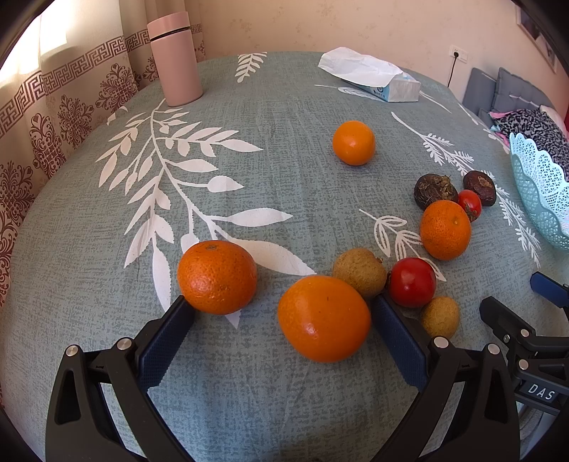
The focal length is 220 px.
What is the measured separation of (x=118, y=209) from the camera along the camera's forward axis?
0.503ft

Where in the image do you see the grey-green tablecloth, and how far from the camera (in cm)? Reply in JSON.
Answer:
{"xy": [277, 199], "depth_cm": 15.3}

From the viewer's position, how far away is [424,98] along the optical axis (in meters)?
0.295

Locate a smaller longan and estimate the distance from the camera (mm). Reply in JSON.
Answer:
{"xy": [440, 316], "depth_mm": 83}

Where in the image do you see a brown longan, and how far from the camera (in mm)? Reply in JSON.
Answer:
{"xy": [359, 272], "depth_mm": 99}

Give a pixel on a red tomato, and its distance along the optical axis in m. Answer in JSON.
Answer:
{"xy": [411, 281], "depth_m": 0.094}

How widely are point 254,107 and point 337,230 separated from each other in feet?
0.643

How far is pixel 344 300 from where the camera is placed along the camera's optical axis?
0.084 metres

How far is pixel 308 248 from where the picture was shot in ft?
0.430

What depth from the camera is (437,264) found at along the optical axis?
12.1 centimetres

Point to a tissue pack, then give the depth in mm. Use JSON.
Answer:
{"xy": [387, 87], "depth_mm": 243}

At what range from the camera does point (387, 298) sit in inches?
3.75

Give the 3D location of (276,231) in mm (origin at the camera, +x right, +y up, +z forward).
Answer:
(-4, 2, 138)

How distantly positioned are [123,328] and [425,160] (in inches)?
11.53

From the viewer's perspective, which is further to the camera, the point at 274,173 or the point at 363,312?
the point at 274,173

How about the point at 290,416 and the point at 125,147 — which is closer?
the point at 290,416

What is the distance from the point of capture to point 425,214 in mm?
121

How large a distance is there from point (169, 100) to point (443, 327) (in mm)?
419

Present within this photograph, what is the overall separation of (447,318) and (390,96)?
1.040 ft

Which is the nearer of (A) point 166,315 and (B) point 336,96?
(A) point 166,315

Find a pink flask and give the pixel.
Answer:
(175, 59)

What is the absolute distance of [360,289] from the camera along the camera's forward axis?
0.322 feet

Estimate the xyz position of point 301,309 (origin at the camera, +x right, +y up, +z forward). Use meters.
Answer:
(0.007, -0.030, 0.084)
